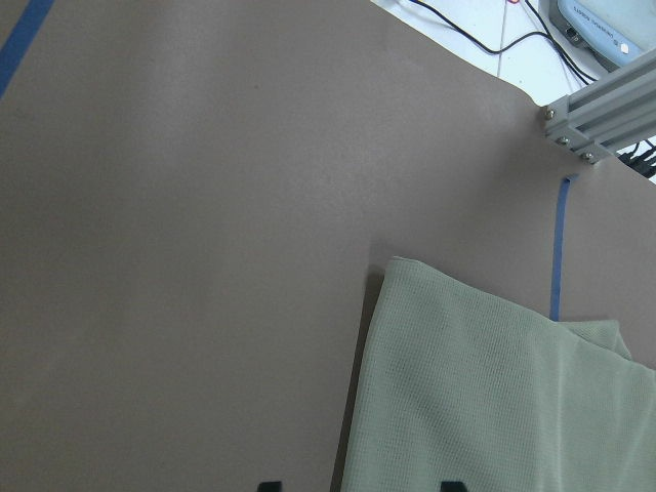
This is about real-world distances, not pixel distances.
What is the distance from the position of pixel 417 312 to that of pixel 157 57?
221 millimetres

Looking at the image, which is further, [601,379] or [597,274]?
[597,274]

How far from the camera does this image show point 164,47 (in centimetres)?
27.7

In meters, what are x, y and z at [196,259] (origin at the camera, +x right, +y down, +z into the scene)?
(-0.072, 0.006, 0.259)

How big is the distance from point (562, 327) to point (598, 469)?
11.1 cm

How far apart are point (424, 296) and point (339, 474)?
12.0 centimetres

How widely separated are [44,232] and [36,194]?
0.75 inches

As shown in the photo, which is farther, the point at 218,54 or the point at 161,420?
the point at 218,54

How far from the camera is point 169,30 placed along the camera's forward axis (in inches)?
11.05

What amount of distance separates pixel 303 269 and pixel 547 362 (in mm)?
204

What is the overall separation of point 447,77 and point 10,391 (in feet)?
1.161

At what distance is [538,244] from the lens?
389 millimetres

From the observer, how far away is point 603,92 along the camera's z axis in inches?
14.77

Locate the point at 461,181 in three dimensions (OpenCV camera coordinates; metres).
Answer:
(0.102, -0.051, 0.364)

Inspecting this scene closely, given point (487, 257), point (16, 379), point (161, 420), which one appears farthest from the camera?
point (487, 257)

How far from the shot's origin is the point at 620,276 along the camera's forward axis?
430 millimetres

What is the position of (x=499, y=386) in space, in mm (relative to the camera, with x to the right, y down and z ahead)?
(118, 96, 330)

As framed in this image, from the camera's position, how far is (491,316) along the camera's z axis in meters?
0.333

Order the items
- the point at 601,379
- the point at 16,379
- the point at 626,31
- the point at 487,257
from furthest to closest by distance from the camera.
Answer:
the point at 626,31 > the point at 601,379 > the point at 487,257 > the point at 16,379

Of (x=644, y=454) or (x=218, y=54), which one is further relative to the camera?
(x=644, y=454)

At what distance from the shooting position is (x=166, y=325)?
0.803 ft

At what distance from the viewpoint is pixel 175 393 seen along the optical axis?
0.787 feet

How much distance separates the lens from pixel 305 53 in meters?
0.322
